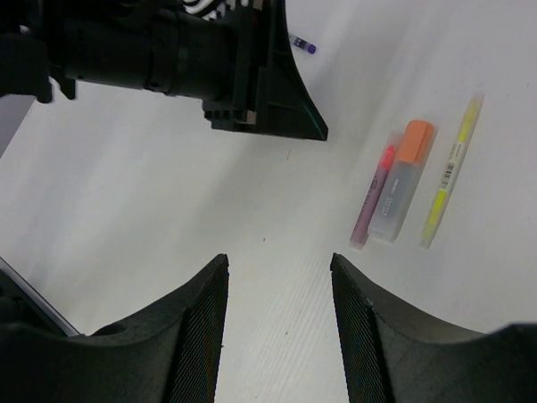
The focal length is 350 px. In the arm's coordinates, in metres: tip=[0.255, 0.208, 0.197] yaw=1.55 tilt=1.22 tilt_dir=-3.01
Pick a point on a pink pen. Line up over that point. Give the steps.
Pink pen: at (359, 235)
Where the gripper would land: (359, 299)
Gap right in the image ≈ 0.006 m
Gap up in the image ≈ 0.057 m
Image right, in the arm's axes = (cos(yaw), sin(yaw)) = (cos(1.55), sin(1.55)) = (0.021, 1.000)
Image up, in the arm's axes = (-sin(yaw), cos(yaw)) = (-1.000, 0.021)
Move = gap right × image right + gap up × image up = 0.006 × (0.021, 1.000) + 0.057 × (-1.000, 0.021) = (-0.057, 0.007) m
Target = tip + move = (0.255, 0.208) + (-0.057, 0.007) = (0.198, 0.215) m
Distance to move = √((-0.057)² + 0.007²) = 0.057 m
Lined up to begin with (within 0.02 m)? 0.057 ≥ 0.02, so no
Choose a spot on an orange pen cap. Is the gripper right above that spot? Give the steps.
Orange pen cap: at (419, 133)
Where the gripper would land: (359, 299)
Gap right in the image ≈ 0.069 m
Gap up in the image ≈ 0.143 m
Image right, in the arm's axes = (cos(yaw), sin(yaw)) = (cos(1.55), sin(1.55)) = (0.021, 1.000)
Image up, in the arm's axes = (-sin(yaw), cos(yaw)) = (-1.000, 0.021)
Move = gap right × image right + gap up × image up = 0.069 × (0.021, 1.000) + 0.143 × (-1.000, 0.021) = (-0.142, 0.072) m
Target = tip + move = (0.255, 0.208) + (-0.142, 0.072) = (0.113, 0.280) m
Distance to move = √((-0.142)² + 0.072²) = 0.159 m
Lined up (within 0.02 m)? 0.159 ≥ 0.02, so no
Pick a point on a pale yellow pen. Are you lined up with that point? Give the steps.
Pale yellow pen: at (473, 111)
Where the gripper would land: (359, 299)
Gap right in the image ≈ 0.118 m
Gap up in the image ≈ 0.162 m
Image right, in the arm's axes = (cos(yaw), sin(yaw)) = (cos(1.55), sin(1.55)) = (0.021, 1.000)
Image up, in the arm's axes = (-sin(yaw), cos(yaw)) = (-1.000, 0.021)
Move = gap right × image right + gap up × image up = 0.118 × (0.021, 1.000) + 0.162 × (-1.000, 0.021) = (-0.160, 0.121) m
Target = tip + move = (0.255, 0.208) + (-0.160, 0.121) = (0.095, 0.329) m
Distance to move = √((-0.160)² + 0.121²) = 0.201 m
Lined up (within 0.02 m)? 0.201 ≥ 0.02, so no
